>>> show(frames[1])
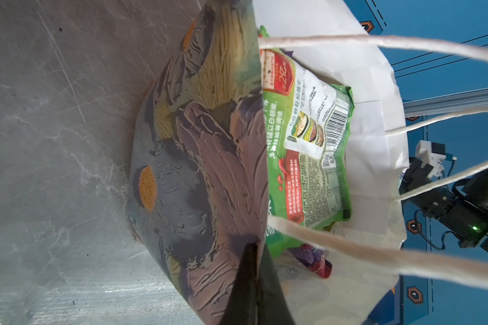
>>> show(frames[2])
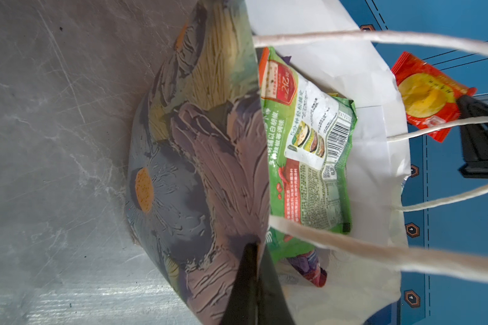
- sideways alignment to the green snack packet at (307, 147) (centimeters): right: 4
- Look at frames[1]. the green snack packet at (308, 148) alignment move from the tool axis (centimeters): right: 4; up: 0
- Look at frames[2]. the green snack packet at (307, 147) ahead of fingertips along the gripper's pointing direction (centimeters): 8
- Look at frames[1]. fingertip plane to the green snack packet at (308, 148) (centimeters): 9
